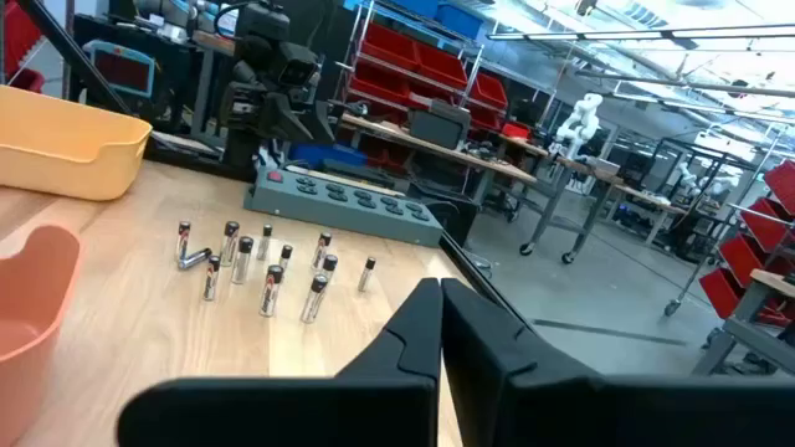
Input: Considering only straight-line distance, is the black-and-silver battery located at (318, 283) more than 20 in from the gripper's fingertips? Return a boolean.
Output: False
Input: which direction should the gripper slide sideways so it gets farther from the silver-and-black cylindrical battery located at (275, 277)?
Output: Right.
